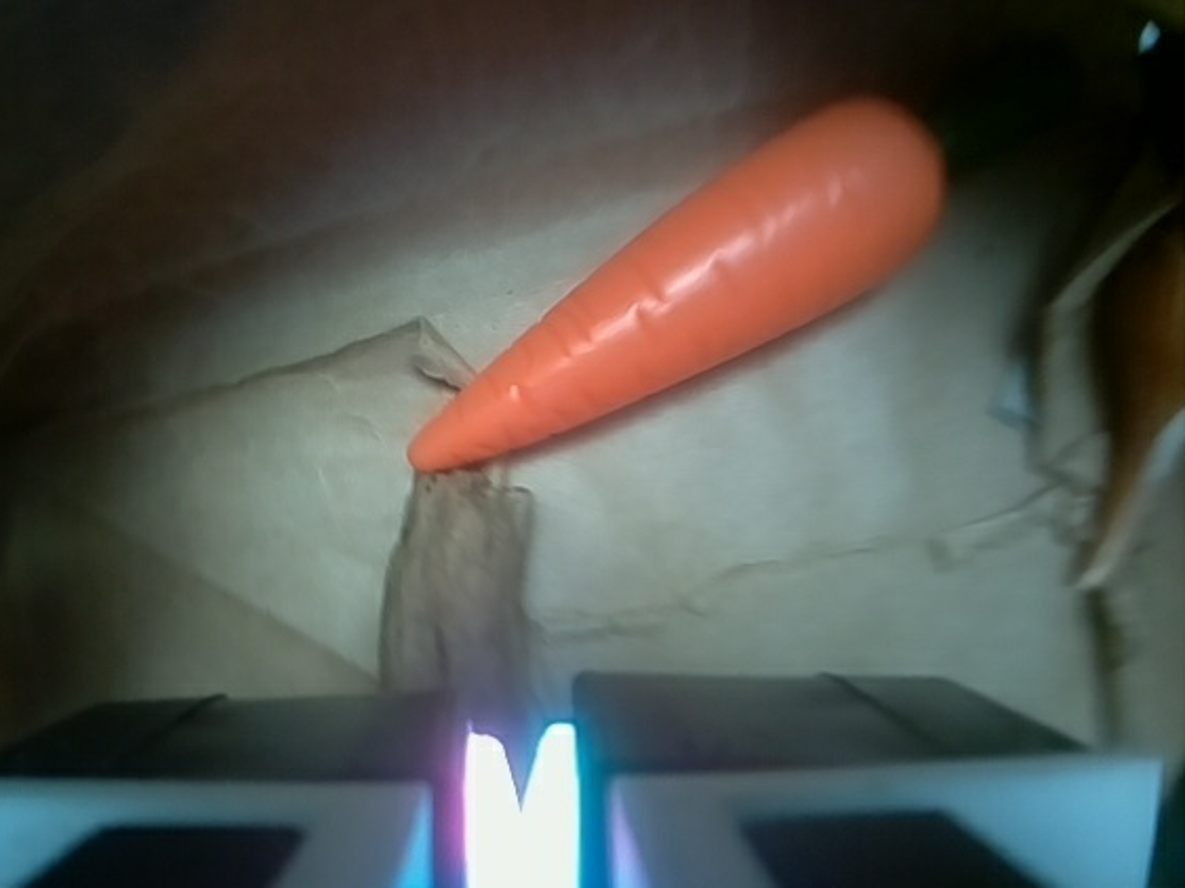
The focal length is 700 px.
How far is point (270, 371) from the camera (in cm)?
13.2
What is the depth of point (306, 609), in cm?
13.2
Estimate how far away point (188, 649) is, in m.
0.13
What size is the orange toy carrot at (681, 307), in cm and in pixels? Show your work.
Physical size ≈ 10.2 cm
Endpoints: (437, 471), (934, 139)
Apparent size = √((934 - 437)² + (471 - 139)²) = 598 px
